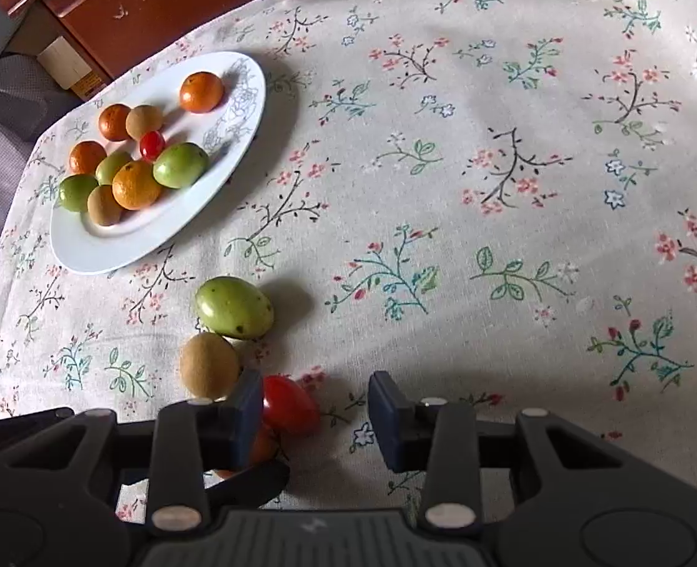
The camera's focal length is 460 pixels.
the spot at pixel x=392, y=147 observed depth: 24.6 centimeters
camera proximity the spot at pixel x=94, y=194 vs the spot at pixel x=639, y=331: the spot at pixel x=639, y=331
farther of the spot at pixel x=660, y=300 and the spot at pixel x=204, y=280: the spot at pixel x=204, y=280
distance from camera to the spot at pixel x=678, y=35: 19.5 centimeters
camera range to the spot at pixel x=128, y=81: 40.1 centimeters
